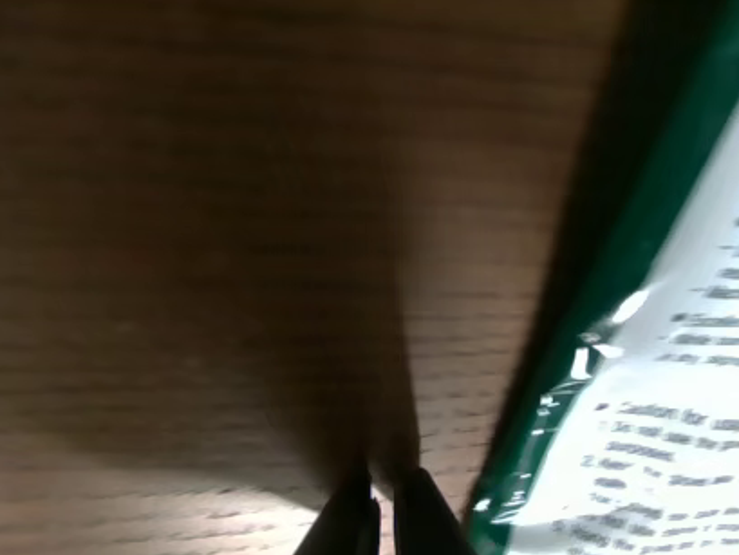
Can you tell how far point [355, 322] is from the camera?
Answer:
8.1 centimeters.
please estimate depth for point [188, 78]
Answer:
6.5 centimeters.
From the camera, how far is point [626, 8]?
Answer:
7.1 centimeters.
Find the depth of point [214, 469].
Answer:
8.6 centimeters.
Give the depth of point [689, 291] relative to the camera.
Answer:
8.5 centimeters.
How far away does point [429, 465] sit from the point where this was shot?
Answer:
9.5 centimeters.
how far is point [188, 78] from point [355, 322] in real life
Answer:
3.7 centimeters.
